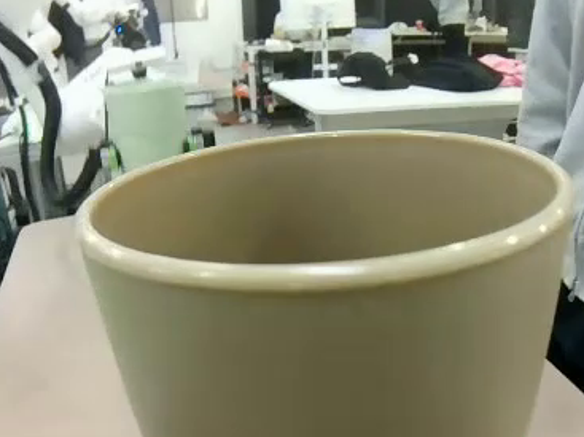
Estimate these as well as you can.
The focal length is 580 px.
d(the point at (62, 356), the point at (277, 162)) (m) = 0.562
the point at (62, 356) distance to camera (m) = 0.602
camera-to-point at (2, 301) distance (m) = 0.718
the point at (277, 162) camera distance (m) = 0.130
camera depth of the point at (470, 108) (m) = 1.885
